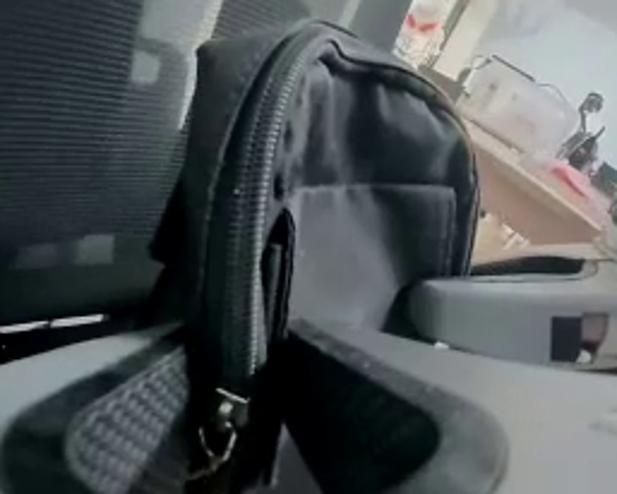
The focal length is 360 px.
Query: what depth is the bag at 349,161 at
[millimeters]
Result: I'd estimate 137 mm.
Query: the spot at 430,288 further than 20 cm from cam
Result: No
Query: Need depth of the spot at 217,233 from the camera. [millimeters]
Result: It's about 93 mm away.
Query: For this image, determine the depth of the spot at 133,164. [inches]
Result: 8.1 in.
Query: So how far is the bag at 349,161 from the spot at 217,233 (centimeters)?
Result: The distance is about 6.6 cm.
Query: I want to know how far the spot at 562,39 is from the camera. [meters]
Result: Its depth is about 3.473 m.
